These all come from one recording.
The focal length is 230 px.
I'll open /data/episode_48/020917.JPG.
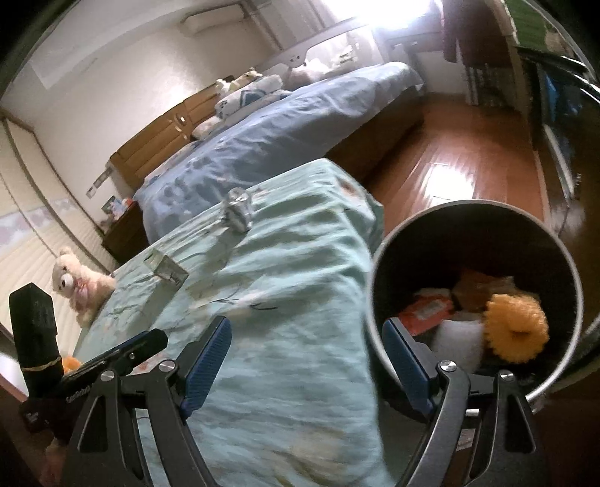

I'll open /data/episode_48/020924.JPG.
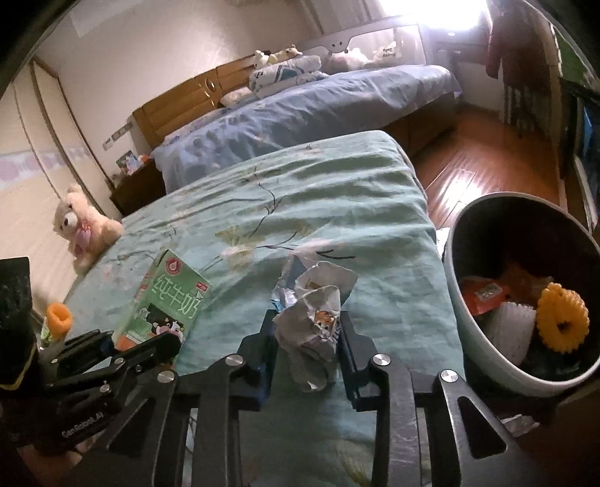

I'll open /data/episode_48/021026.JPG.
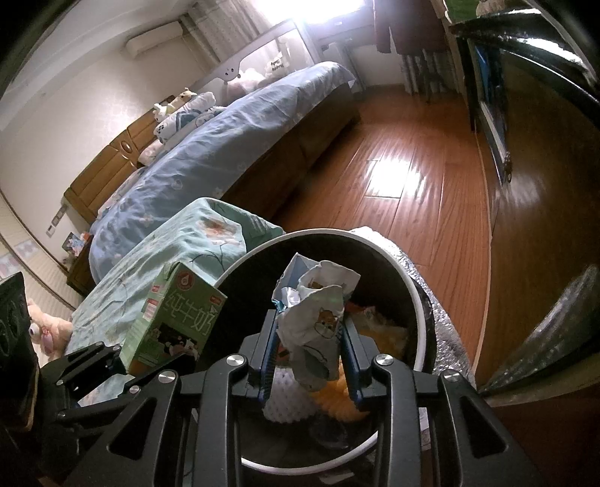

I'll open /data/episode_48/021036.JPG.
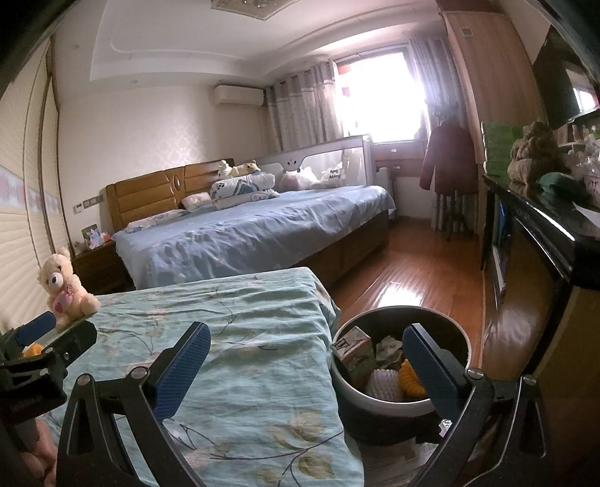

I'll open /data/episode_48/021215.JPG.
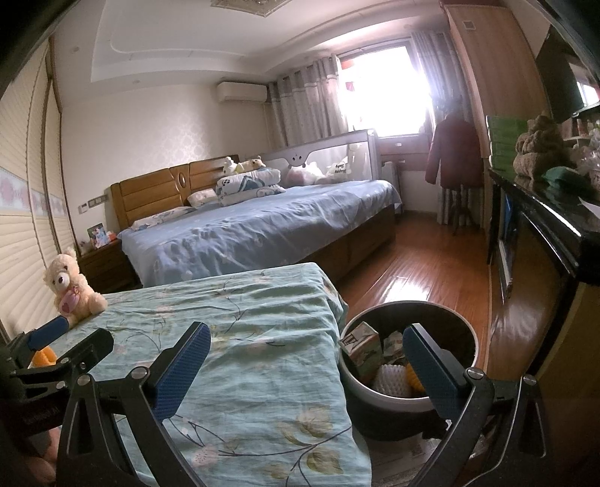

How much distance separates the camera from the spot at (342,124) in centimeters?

199.3 cm.

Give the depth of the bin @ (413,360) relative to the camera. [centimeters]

8.6 cm.

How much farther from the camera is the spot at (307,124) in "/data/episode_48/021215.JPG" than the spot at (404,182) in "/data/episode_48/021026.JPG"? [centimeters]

141.3 cm.

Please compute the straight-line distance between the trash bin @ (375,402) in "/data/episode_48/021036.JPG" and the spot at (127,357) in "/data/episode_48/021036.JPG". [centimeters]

32.9 cm.

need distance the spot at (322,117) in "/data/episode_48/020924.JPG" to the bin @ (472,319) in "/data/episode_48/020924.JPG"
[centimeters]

60.6 cm.

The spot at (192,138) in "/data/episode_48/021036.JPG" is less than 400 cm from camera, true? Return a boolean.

True

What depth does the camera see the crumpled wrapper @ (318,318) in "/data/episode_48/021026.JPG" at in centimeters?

9.4 cm.

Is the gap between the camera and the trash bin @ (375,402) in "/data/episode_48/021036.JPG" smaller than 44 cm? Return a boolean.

True

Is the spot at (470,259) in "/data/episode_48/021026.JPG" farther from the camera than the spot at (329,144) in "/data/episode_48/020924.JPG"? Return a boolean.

True

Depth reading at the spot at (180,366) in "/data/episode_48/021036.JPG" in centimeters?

7.3 cm.

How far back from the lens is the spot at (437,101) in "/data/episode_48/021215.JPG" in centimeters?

132.9 cm.

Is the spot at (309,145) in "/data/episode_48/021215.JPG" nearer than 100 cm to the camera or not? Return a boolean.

False

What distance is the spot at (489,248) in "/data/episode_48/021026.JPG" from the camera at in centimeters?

49.0 cm.

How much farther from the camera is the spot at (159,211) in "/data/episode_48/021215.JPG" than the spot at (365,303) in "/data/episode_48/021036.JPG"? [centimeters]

67.3 cm.

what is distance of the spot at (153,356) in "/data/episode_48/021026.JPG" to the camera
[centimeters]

11.3 cm.

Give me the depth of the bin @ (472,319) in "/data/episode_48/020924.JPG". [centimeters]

9.9 cm.

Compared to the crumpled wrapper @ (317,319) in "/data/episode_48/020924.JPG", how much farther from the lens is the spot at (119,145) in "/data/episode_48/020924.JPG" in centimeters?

115.9 cm.

